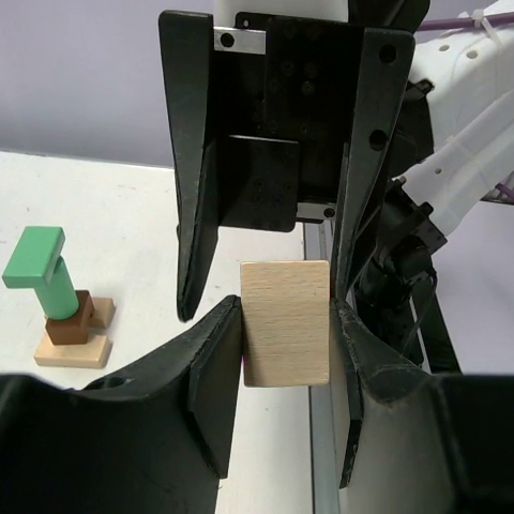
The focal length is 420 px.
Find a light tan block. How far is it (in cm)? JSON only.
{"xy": [284, 295], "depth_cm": 14.0}
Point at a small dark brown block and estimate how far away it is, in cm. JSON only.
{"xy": [70, 331], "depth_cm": 38.7}
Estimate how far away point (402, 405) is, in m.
0.05
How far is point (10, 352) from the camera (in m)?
0.40
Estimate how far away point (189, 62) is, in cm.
16.6
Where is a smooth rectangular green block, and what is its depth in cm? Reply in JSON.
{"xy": [32, 262], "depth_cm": 33.1}
